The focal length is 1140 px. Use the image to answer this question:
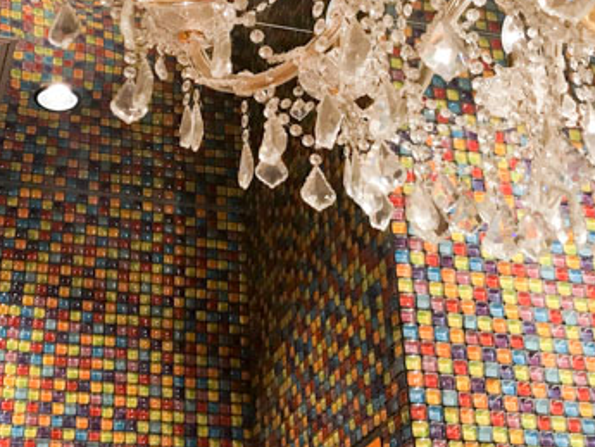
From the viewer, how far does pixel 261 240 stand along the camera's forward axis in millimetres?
3886

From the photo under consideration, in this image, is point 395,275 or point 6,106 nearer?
point 395,275

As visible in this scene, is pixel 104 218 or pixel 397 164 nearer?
pixel 397 164

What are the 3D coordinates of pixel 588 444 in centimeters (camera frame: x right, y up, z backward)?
(71, -54, -289)

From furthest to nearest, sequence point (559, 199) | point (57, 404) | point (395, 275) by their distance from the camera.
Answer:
point (57, 404), point (395, 275), point (559, 199)

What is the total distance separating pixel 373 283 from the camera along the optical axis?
3.02 metres

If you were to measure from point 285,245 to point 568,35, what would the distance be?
2024 mm

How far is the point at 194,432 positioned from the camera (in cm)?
369

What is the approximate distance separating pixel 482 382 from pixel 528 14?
4.42 feet

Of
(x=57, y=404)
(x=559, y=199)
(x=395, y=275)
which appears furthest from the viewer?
(x=57, y=404)

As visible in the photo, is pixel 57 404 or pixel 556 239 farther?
pixel 57 404

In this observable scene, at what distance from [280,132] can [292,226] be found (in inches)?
67.6

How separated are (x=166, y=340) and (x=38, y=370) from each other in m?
0.43

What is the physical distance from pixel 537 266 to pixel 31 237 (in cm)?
166

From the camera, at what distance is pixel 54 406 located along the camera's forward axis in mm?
3545

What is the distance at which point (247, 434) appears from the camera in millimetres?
3753

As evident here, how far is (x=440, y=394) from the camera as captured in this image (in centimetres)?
281

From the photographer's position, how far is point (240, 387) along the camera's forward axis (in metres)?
3.80

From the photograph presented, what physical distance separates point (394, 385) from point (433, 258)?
34 centimetres

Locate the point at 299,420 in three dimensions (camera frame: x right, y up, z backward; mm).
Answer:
(2, -574, -3414)

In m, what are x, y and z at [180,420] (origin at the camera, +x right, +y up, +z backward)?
(-0.38, -0.62, -3.69)

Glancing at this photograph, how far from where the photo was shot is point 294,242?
361 centimetres

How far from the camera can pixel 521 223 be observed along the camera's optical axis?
6.29 feet
